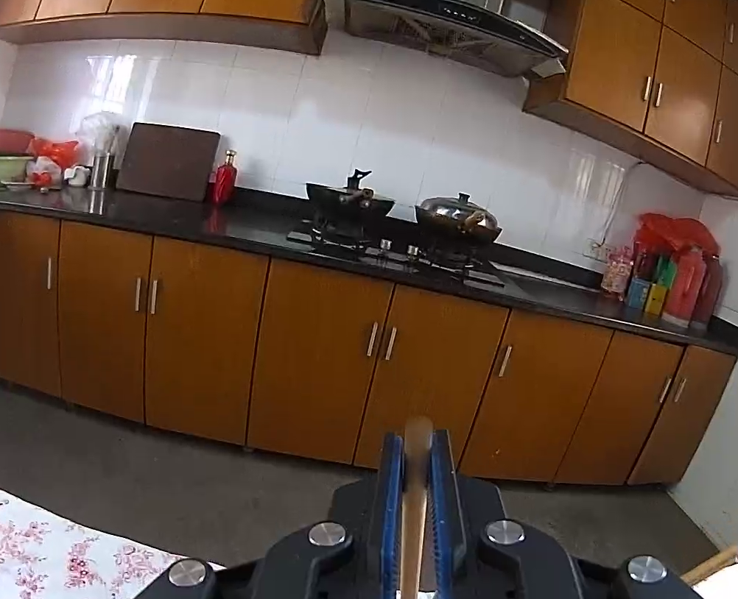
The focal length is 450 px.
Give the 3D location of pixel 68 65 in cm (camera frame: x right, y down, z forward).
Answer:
(-147.0, -114.1, 161.6)

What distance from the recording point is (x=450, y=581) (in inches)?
2.53

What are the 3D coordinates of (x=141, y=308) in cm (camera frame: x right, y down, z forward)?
(-73.2, 1.9, 132.8)

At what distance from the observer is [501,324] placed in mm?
1405

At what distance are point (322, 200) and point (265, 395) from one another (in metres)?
0.665

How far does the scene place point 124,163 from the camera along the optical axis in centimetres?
166.7

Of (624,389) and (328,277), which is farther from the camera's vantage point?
(624,389)

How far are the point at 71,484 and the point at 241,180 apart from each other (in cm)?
131.5

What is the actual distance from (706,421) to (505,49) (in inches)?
70.33

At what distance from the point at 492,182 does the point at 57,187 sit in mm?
1867

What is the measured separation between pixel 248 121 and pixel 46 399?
4.542 feet

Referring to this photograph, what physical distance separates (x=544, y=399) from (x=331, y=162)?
1.237 m

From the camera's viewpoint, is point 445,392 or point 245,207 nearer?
point 445,392

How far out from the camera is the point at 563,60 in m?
1.407

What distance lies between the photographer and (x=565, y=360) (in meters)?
1.451

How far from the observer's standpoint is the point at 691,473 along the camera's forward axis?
161.3 centimetres

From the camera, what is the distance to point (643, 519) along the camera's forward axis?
1.497m

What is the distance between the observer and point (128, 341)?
1357mm

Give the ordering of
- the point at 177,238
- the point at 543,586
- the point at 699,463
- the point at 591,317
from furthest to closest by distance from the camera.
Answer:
the point at 699,463 > the point at 591,317 > the point at 177,238 > the point at 543,586

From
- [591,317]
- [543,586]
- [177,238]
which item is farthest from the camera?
[591,317]

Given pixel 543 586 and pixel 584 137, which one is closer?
pixel 543 586

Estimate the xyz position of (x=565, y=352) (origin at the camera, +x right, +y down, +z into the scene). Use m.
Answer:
(0.667, 0.175, 1.443)

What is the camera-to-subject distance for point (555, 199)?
188.0cm
